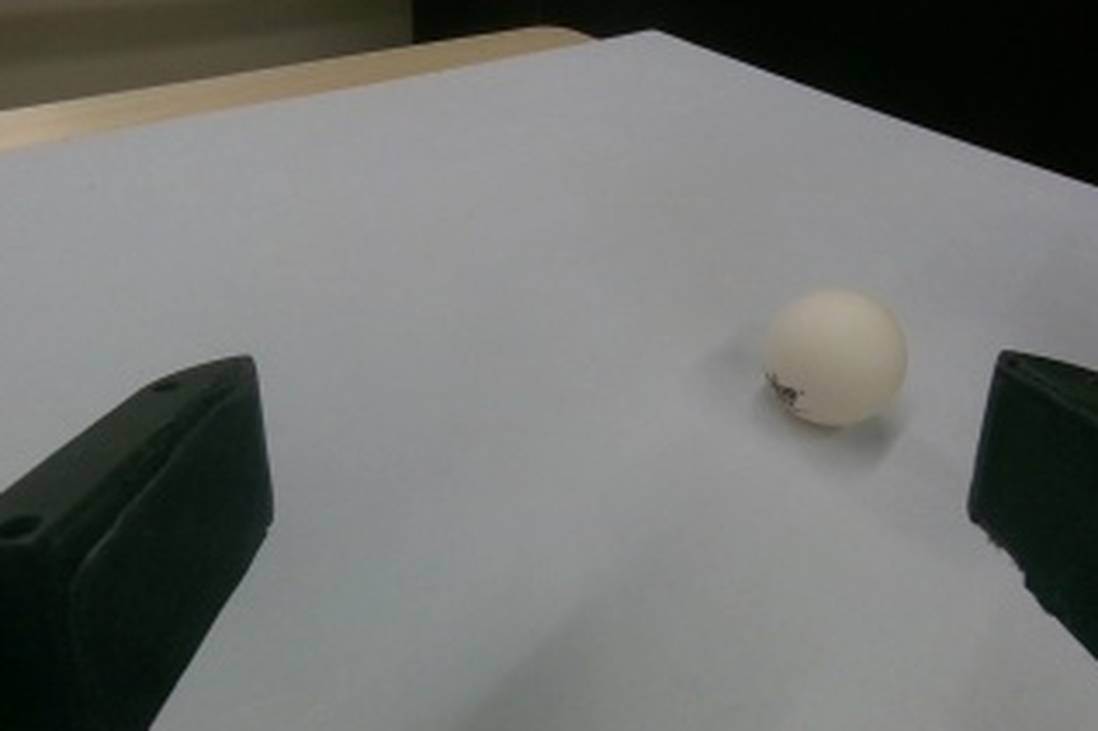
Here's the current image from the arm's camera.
[request] Can you estimate how wide the white ball seen at (836, 341) actually is, in inches?
[reply] 1.4 inches
